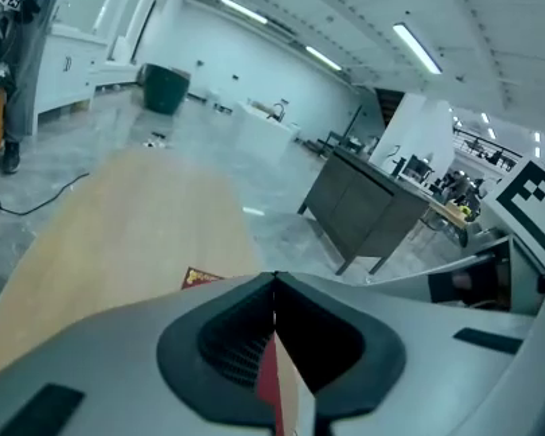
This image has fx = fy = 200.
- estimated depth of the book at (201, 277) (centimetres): 37.7
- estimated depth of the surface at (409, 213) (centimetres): 131.6
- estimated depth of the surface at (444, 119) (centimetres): 372.6
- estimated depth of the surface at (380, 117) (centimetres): 480.3
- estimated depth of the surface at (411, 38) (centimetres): 174.3
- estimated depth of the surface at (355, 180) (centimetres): 146.3
